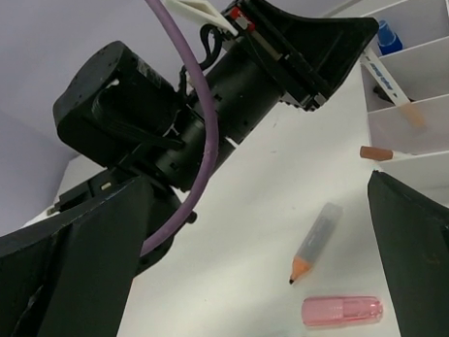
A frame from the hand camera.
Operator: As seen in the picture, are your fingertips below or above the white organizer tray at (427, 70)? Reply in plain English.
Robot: In the picture, the fingertips are below the white organizer tray at (427, 70).
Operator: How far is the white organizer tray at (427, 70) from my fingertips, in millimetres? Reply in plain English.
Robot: The straight-line distance between the gripper tips and the white organizer tray at (427, 70) is 301mm.
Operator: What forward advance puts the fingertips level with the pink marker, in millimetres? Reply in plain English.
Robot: The forward distance from the fingertips along the gripper's axis to the pink marker is 31mm.
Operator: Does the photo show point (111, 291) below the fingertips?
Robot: Yes.
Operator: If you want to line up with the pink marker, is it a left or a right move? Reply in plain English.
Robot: In the photo, the pink marker is found to the right of the gripper.
